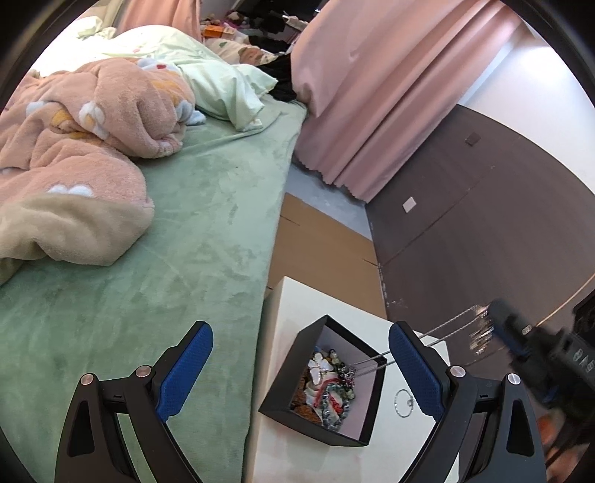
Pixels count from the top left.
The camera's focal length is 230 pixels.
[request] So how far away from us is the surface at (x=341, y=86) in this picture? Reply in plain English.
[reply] Seen from the camera, the surface at (x=341, y=86) lies at a depth of 1111 mm.
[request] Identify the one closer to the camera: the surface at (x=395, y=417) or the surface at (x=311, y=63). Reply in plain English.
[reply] Between the surface at (x=395, y=417) and the surface at (x=311, y=63), the one more in the foreground is the surface at (x=395, y=417).
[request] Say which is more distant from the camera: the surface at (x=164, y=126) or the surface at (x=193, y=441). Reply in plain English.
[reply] Of the surface at (x=164, y=126) and the surface at (x=193, y=441), the one sitting further away is the surface at (x=164, y=126).
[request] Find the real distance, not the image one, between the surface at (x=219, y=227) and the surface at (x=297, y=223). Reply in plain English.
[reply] The straight-line distance between the surface at (x=219, y=227) and the surface at (x=297, y=223) is 893 mm.
